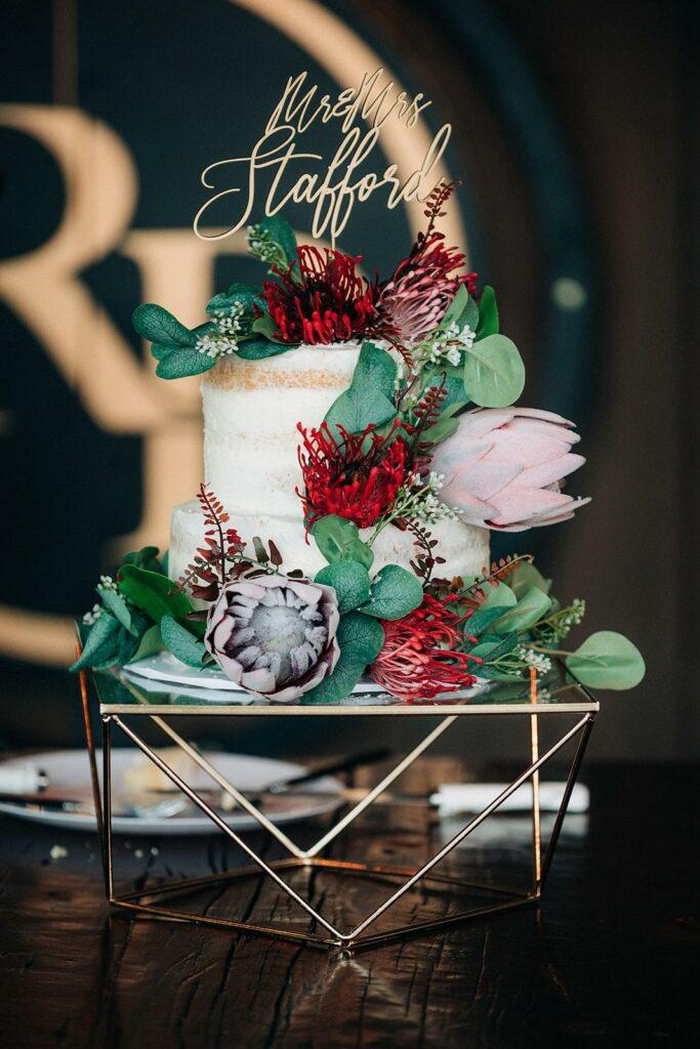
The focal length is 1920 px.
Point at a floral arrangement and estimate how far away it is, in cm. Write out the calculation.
Position in the image: (373, 491)
Opposite edges: (339, 701), (436, 189)
Size in pixels = √((436 − 339)² + (701 − 189)²) = 521 px
Physical size ≈ 31.2 cm
Depth = focal length × physical size ÷ size in pixels = 1920 × 31.2 ÷ 521 = 115.0 cm
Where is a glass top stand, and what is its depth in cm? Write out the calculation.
Position in the image: (358, 703)
Opposite edges: (97, 695), (598, 703)
Size in pixels = √((598 − 97)² + (703 − 695)²) = 501 px
Physical size ≈ 29.0 cm
Depth = focal length × physical size ÷ size in pixels = 1920 × 29.0 ÷ 501 = 111.1 cm
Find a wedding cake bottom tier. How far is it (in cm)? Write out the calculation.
Position in the image: (306, 553)
Opposite edges: (171, 534), (486, 550)
Size in pixels = √((486 − 171)² + (550 − 534)²) = 315 px
Physical size ≈ 19.3 cm
Depth = focal length × physical size ÷ size in pixels = 1920 × 19.3 ÷ 315 = 117.6 cm
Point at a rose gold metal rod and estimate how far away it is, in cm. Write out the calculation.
Position in the image: (468, 828)
Opposite edges: (344, 938), (587, 718)
Size in pixels = √((587 − 344)² + (938 − 718)²) = 328 px
Physical size ≈ 19.1 cm
Depth = focal length × physical size ÷ size in pixels = 1920 × 19.1 ÷ 328 = 111.8 cm
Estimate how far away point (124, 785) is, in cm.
137.5
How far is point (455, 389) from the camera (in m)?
1.173
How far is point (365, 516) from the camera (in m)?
1.122
